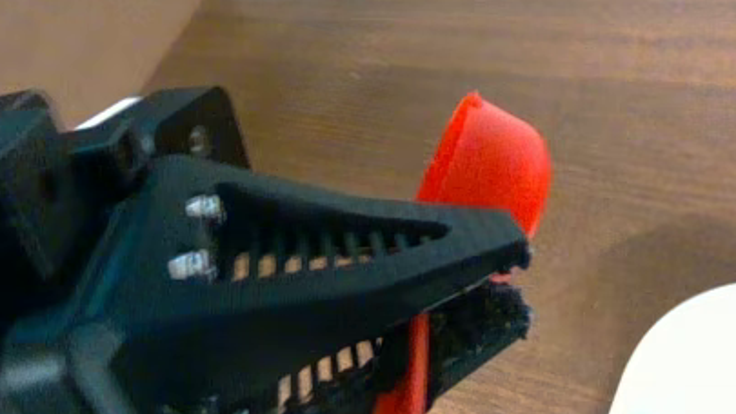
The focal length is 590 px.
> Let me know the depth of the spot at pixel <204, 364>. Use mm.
92 millimeters
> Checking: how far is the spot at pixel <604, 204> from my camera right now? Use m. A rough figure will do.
0.41 meters
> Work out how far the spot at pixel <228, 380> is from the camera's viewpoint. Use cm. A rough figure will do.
10 centimeters
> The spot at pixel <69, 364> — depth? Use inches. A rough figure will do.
3 inches
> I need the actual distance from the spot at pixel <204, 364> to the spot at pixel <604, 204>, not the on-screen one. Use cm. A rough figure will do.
37 centimeters
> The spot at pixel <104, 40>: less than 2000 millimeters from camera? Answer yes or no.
Yes
